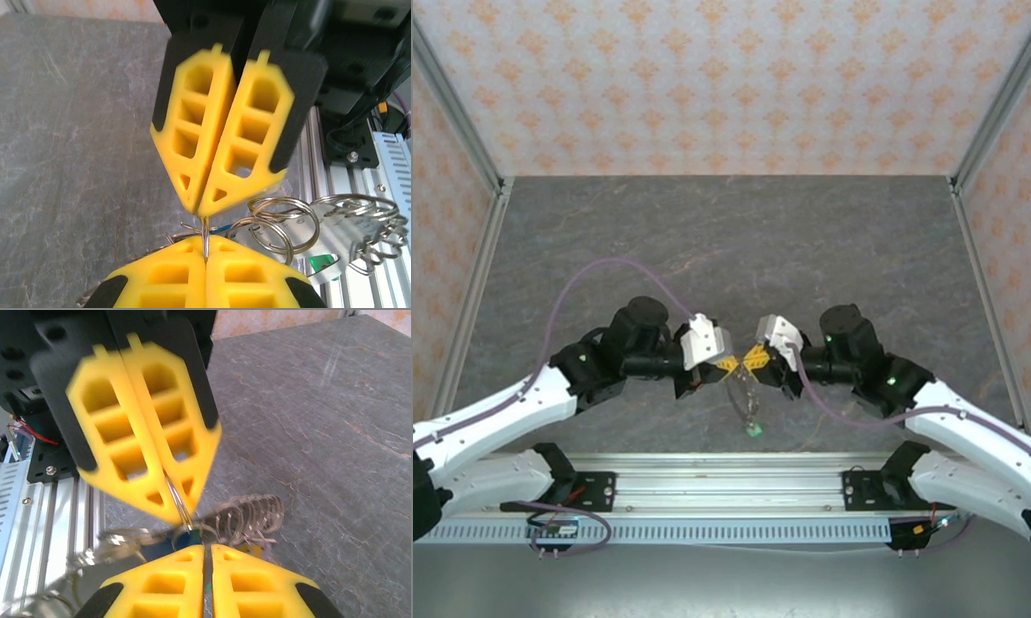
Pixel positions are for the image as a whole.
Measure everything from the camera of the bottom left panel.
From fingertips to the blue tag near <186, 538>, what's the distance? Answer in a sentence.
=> The gap between the jaw tips and the blue tag near <186, 538> is about 1.1 centimeters.
